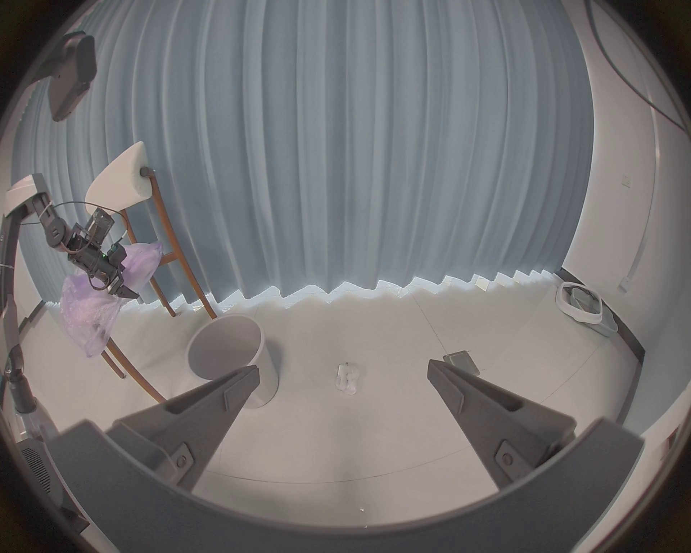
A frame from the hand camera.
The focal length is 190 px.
Has the spot at pixel <371, 156> got more than 280 millimeters of space between it and the camera? True or false?
=> true
Compute the depth difference, the spot at pixel <505, 234> minus the spot at pixel <200, 135>. Reply in plain English.
=> Subtracting the depth of the spot at pixel <200, 135> from that of the spot at pixel <505, 234> gives 297 millimeters.
Straight-line distance, the spot at pixel <235, 364> to the spot at pixel <371, 156>? Reply in plain English.
=> The vector from the spot at pixel <235, 364> to the spot at pixel <371, 156> has a length of 874 millimeters.
